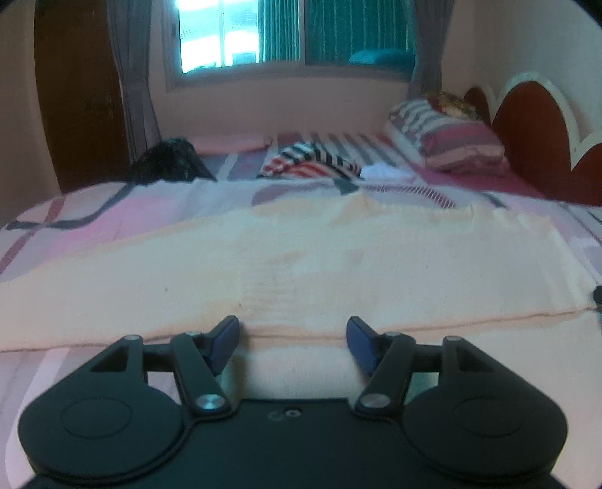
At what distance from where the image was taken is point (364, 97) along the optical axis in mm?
1566

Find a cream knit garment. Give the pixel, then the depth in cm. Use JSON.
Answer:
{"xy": [301, 263], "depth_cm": 22.5}

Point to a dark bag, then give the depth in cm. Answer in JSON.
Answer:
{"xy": [169, 162], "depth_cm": 68.4}

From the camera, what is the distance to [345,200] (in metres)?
0.30

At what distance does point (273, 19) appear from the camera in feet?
4.44

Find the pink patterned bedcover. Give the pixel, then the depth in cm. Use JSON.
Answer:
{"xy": [94, 211], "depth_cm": 30.9}

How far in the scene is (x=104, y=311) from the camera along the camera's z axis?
177 mm

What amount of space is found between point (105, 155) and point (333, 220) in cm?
200.1

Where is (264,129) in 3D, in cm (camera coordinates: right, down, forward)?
(-19.1, -79.9, 166.2)

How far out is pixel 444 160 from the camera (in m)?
1.12

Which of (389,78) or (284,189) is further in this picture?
(389,78)

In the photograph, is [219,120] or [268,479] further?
[219,120]

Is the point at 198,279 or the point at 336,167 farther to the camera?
the point at 336,167

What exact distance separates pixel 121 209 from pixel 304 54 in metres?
1.69

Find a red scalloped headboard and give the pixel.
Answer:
(534,132)

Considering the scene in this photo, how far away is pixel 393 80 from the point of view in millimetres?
1507

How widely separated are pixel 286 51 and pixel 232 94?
1.533 feet

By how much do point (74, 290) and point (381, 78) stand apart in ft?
6.31

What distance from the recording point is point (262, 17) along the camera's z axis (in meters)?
1.34

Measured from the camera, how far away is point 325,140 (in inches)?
59.95

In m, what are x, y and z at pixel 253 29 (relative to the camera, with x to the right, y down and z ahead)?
(-0.273, -1.494, 1.401)
